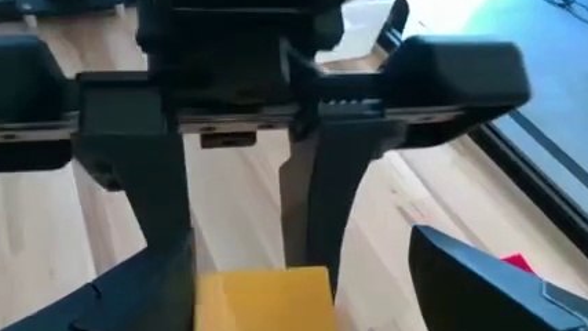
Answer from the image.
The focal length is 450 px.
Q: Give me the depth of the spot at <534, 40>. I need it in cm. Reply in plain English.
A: 260.8 cm.
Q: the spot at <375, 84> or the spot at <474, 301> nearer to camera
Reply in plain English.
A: That's the spot at <474, 301>.
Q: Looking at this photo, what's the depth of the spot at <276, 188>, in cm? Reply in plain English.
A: About 42.4 cm.
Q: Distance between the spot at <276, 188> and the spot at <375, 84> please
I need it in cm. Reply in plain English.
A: Roughly 25.8 cm.
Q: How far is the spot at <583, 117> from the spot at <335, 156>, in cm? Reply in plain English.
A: 241.1 cm or so.
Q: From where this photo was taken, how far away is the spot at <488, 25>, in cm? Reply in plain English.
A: That's 263.8 cm.
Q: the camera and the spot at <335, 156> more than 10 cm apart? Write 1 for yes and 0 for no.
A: 1
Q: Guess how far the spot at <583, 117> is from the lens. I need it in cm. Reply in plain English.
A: Close to 216.0 cm.
